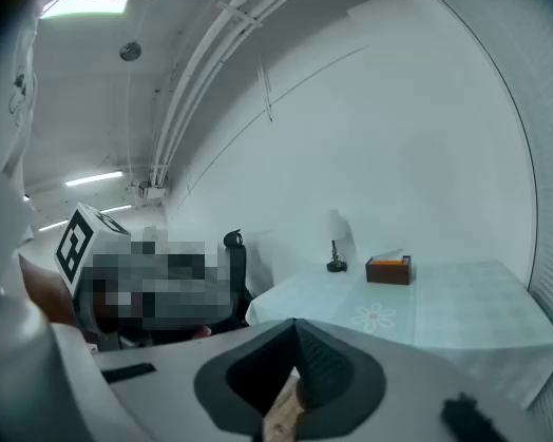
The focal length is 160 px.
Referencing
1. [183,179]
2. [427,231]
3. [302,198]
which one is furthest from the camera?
[183,179]

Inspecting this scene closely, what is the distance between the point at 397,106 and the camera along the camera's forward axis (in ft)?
2.10

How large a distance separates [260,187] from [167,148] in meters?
2.27

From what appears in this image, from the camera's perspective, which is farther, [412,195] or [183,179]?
[183,179]

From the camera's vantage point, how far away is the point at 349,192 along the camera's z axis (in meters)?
0.92

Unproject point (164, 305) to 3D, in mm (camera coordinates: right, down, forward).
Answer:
(-93, 65, 106)

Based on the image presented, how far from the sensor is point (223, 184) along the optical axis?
2.04m

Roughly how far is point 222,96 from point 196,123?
960 millimetres

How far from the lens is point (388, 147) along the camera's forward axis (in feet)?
2.37

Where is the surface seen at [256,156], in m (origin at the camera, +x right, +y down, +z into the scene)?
(-0.193, -0.617, 1.500)

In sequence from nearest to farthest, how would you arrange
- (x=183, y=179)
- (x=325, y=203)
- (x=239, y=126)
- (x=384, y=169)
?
(x=384, y=169), (x=325, y=203), (x=239, y=126), (x=183, y=179)

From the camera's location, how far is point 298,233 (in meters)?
1.26

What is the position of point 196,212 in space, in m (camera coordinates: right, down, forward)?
(-1.508, -0.177, 2.922)

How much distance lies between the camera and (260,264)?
1.69 metres

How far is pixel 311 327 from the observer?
0.09 m

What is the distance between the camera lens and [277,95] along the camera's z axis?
1.24 metres

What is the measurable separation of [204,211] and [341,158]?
236.5cm

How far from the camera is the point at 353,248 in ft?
3.08

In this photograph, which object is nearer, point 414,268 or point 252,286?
point 414,268

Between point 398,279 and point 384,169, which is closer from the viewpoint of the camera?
point 398,279

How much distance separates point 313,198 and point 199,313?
1.08 m

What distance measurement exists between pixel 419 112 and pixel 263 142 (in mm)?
1209

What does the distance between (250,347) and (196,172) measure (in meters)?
3.09
